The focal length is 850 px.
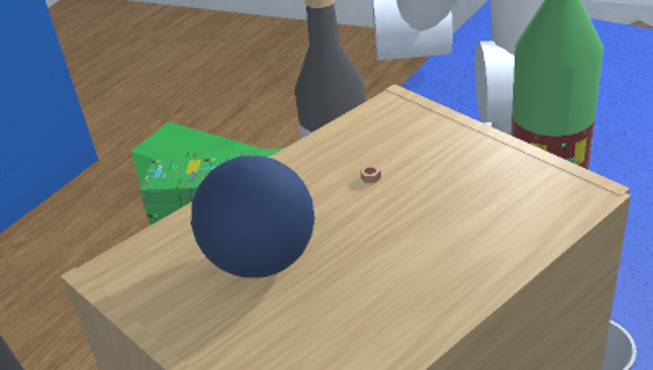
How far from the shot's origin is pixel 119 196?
2.648m

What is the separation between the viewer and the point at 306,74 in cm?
90.0

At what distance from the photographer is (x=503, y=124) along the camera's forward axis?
103.8cm

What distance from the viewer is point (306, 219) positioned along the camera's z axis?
38.2 cm

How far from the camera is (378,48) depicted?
1.196 metres
